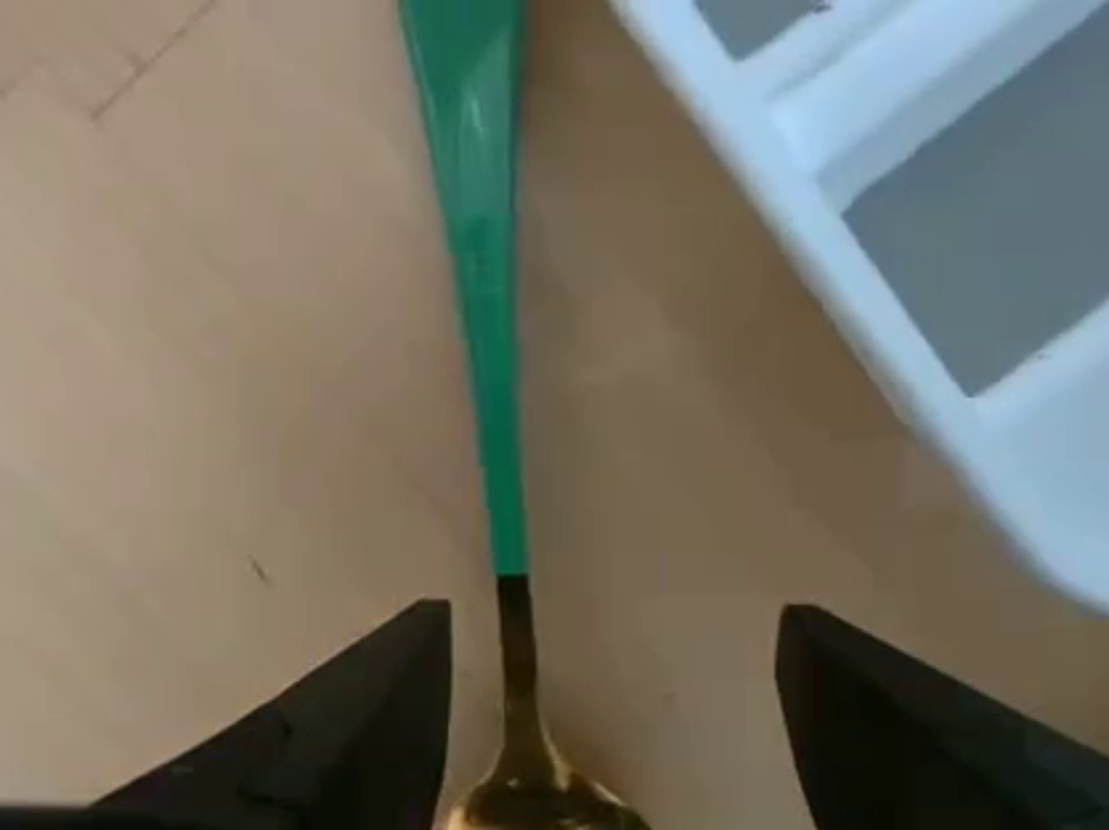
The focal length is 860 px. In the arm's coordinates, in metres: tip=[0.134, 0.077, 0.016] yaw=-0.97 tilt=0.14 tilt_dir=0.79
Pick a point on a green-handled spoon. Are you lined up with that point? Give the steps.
Green-handled spoon: pixel (476, 293)
Spot straight below the gripper: (610, 577)
Offset right in the picture ≈ -0.020 m
Offset up in the picture ≈ 0.042 m
Picture right, in the arm's axes = (cos(yaw), sin(yaw)) = (cos(-0.97), sin(-0.97)) = (0.565, -0.825)
Picture up, in the arm's axes = (-sin(yaw), cos(yaw)) = (0.825, 0.565)
Move = offset right * picture right + offset up * picture up = -0.020 * (0.565, -0.825) + 0.042 * (0.825, 0.565) = (0.023, 0.040) m
New position = tip + move = (0.134, 0.077) + (0.023, 0.040) = (0.157, 0.117) m
Distance to move = sqrt(0.023^2 + 0.040^2) = 0.046 m
Lined up (within 0.02 m)? 0.046 >= 0.02, so no
